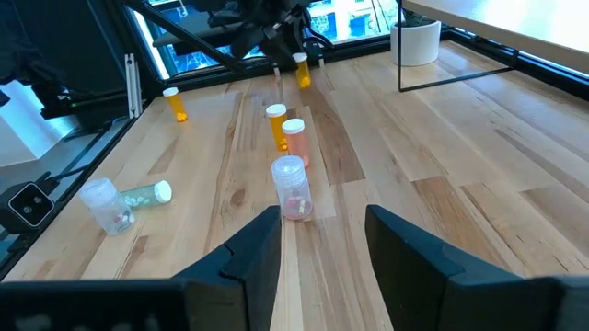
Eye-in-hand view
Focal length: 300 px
**The pink bottle, left of the hand or right of it?**
left

**What is the remaining forward travel for the fingers to reach the pink bottle?**
0.245 m

